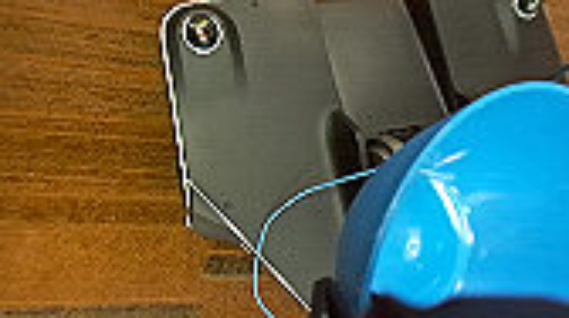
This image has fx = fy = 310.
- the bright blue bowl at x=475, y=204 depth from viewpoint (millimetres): 186
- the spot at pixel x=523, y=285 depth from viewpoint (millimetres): 178
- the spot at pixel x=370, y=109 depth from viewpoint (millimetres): 479
